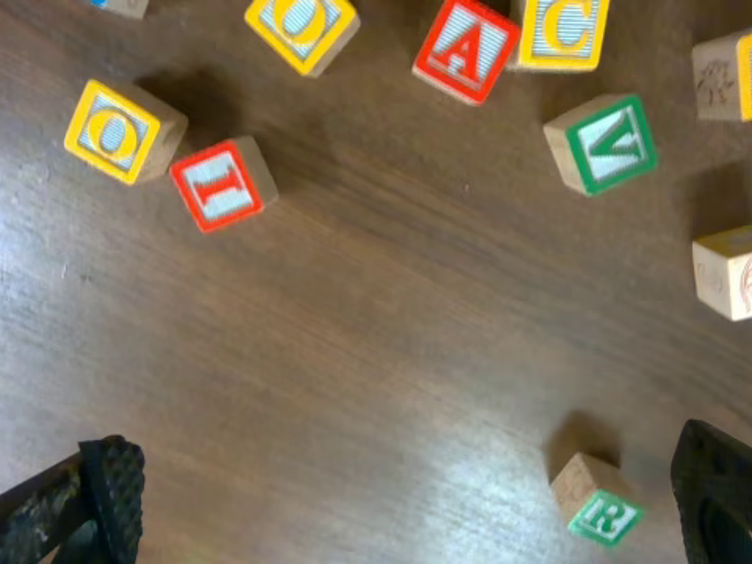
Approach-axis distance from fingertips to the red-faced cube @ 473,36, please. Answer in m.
Still 0.136 m.
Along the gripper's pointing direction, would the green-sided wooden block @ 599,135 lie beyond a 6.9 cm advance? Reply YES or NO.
YES.
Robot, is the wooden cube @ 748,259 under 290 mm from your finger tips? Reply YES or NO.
YES.
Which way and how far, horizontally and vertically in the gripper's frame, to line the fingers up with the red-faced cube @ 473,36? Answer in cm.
The in-plane displacement from the gripper axis to the red-faced cube @ 473,36 amounts to 3.0 cm right and 7.1 cm up.
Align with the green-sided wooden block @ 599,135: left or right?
Right, no doubt.
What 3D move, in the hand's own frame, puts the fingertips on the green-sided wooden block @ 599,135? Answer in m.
You'd move 0.081 m right, 0.037 m up and 0.132 m forward.
